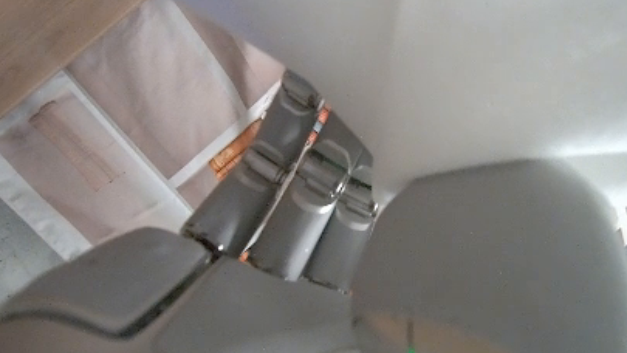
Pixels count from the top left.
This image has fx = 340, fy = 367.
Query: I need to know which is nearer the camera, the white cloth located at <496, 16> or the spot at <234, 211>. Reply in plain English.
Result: Of the white cloth located at <496, 16> and the spot at <234, 211>, nearest the camera position is the white cloth located at <496, 16>.
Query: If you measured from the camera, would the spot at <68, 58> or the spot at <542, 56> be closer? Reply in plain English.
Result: Of the spot at <68, 58> and the spot at <542, 56>, the camera is closer to the spot at <542, 56>.
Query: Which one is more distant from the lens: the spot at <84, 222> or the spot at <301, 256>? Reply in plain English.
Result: Ranking the spot at <84, 222> and the spot at <301, 256> by depth, the farther comes out as the spot at <84, 222>.
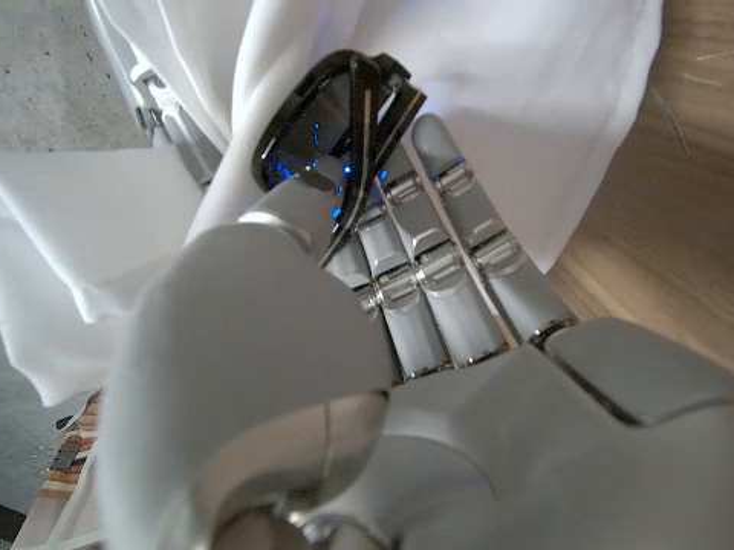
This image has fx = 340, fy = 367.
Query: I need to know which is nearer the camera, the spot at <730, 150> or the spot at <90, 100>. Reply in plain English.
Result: Of the spot at <730, 150> and the spot at <90, 100>, nearest the camera position is the spot at <730, 150>.
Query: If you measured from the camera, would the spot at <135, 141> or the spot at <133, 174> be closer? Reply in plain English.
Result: Of the spot at <135, 141> and the spot at <133, 174>, the camera is closer to the spot at <133, 174>.
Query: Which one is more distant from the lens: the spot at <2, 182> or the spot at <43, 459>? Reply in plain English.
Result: Ranking the spot at <2, 182> and the spot at <43, 459> by depth, the farther comes out as the spot at <43, 459>.
